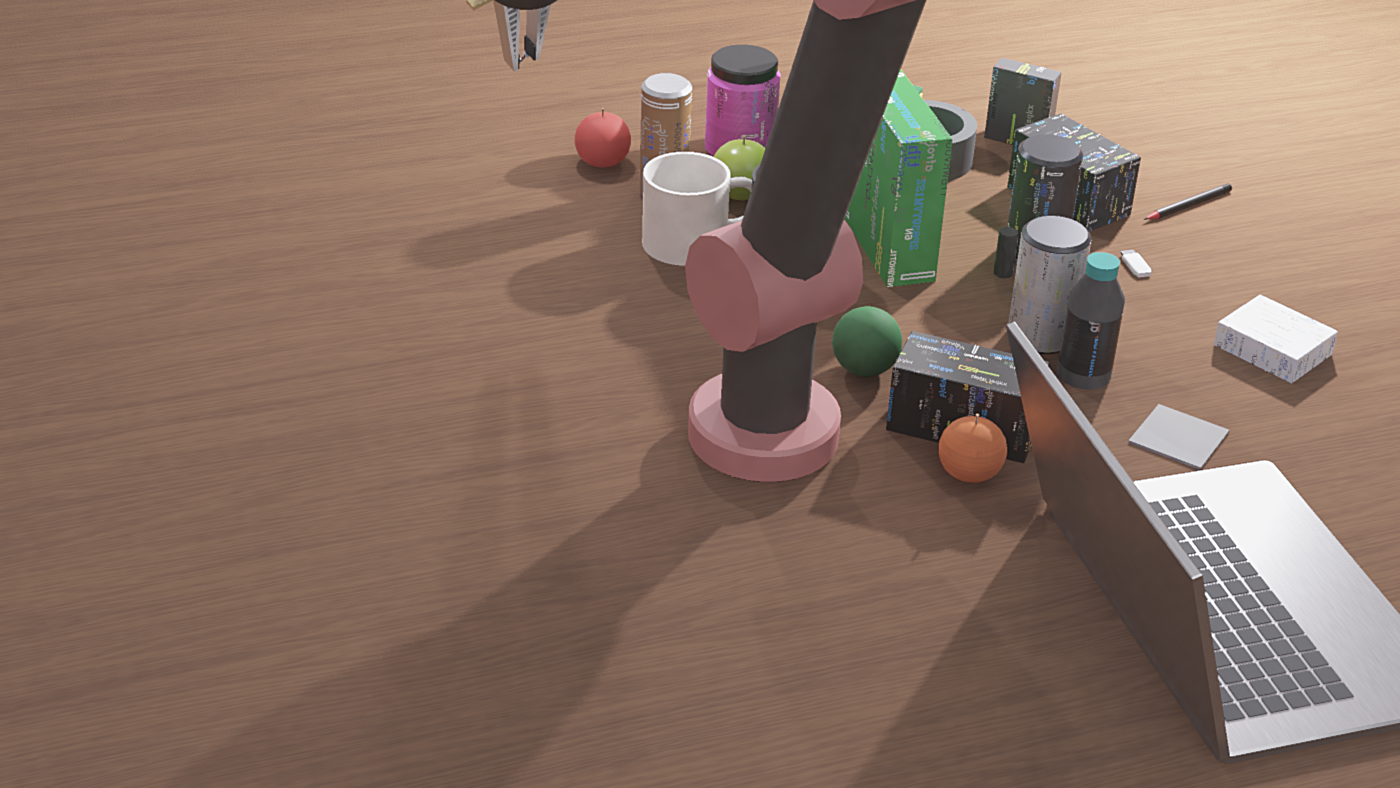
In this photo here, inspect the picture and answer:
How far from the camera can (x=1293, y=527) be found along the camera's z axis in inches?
70.27

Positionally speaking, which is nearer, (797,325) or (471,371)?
(797,325)

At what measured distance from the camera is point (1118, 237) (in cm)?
220.0

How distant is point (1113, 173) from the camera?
7.154ft

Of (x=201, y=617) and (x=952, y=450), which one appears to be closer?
(x=201, y=617)

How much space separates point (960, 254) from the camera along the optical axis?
2160 mm

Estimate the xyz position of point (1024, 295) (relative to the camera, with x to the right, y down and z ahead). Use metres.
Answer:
(0.313, -0.095, 1.984)

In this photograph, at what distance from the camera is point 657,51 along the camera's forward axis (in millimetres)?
2526

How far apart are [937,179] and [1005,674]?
0.593m

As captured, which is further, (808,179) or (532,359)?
(532,359)

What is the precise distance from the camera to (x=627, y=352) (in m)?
1.990

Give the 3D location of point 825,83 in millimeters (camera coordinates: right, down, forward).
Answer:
(96, -237, 1572)

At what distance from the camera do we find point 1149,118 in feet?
7.961

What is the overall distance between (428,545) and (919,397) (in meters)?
0.463

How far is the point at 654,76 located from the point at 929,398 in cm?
52.7

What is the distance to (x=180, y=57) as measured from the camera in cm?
246.8

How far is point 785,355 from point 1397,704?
57.3 centimetres
